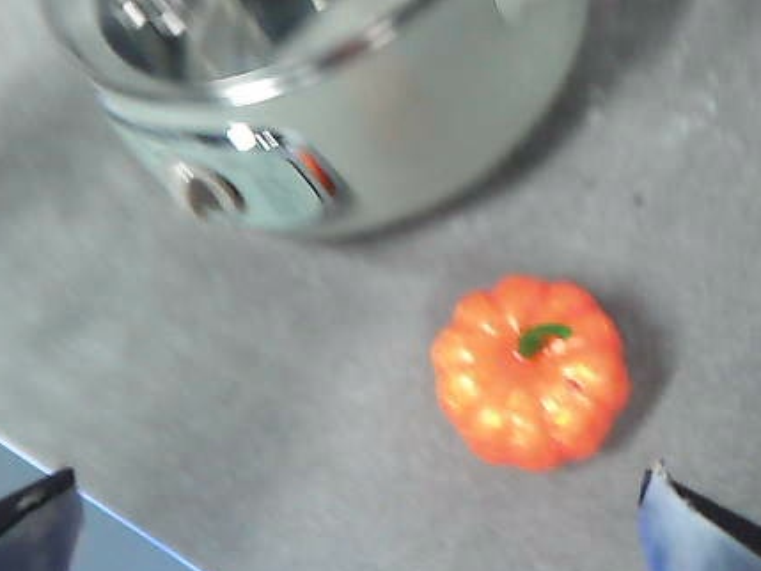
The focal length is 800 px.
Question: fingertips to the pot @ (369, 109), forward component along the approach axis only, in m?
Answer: 0.216 m ahead.

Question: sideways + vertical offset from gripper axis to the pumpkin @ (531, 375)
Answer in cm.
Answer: It's 6.7 cm to the right and 5.6 cm down.

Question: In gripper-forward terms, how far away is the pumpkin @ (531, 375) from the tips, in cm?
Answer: Estimated 17.3 cm.

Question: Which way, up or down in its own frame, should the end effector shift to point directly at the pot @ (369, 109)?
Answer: In the tool frame, pointing straight at the pot @ (369, 109) requires the gripper to move up.

